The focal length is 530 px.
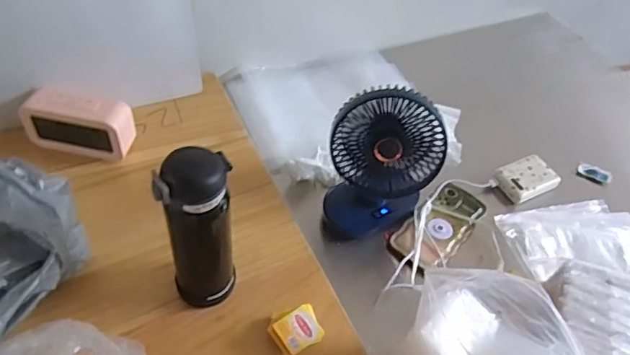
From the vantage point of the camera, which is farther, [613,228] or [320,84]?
[320,84]

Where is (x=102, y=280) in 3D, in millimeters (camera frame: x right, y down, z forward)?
(-249, 120, 620)

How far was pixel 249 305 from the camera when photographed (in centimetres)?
61.7

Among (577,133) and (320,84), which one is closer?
(320,84)

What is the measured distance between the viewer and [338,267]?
0.75 meters

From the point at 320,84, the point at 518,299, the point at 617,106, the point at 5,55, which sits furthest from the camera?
the point at 617,106

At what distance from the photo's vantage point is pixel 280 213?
2.291 ft

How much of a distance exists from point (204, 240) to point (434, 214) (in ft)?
1.24

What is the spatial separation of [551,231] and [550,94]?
18.30 inches

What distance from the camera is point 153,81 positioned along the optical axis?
779mm

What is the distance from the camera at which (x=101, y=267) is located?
62.7 centimetres

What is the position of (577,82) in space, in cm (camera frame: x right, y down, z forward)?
(54.0, -19.5, 108.6)

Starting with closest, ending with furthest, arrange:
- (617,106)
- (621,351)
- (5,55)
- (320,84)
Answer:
(621,351), (5,55), (320,84), (617,106)

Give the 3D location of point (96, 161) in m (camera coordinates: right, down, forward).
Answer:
(-0.298, -0.022, 0.723)

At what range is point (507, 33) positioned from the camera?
114.0cm

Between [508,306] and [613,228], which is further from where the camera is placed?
[613,228]

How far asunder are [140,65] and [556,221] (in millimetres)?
643

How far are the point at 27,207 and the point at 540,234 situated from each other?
0.65 meters

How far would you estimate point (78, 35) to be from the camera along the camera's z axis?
70.3 centimetres

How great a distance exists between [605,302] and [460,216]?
0.22 metres

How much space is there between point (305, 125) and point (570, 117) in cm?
59.6

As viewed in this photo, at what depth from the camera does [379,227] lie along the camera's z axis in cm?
75.6

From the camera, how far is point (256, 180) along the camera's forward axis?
715mm
